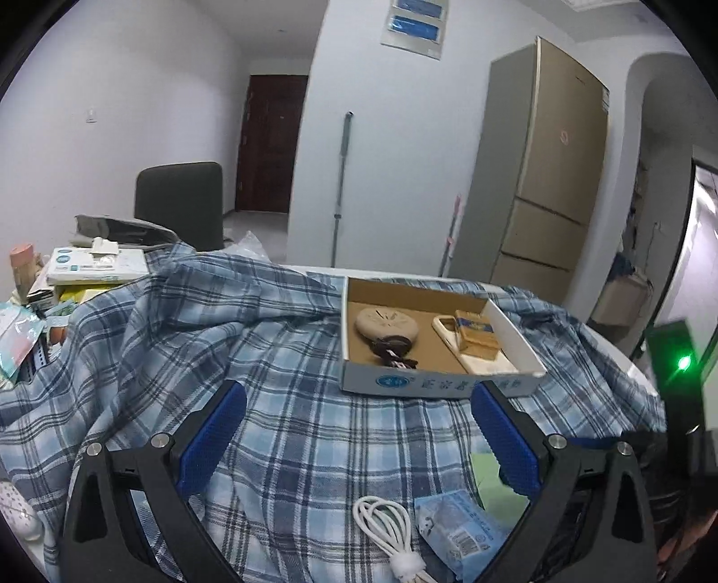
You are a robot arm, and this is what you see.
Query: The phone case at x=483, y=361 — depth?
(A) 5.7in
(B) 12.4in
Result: B
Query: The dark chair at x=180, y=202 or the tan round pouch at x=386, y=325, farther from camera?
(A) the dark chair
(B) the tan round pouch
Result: A
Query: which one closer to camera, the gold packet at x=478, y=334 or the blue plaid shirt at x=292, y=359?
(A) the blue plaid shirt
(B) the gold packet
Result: A
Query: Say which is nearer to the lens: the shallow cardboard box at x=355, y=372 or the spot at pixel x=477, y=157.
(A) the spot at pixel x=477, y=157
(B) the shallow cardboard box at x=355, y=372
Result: B
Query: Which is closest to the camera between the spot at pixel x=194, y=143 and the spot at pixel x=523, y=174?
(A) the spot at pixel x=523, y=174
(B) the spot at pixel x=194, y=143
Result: A
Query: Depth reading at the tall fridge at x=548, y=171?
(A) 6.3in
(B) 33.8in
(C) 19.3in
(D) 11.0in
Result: B
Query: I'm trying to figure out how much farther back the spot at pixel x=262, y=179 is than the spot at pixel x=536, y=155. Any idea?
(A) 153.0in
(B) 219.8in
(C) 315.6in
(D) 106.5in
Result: D
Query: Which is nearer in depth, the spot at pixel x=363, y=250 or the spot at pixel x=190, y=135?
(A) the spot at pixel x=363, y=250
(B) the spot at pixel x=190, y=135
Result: A
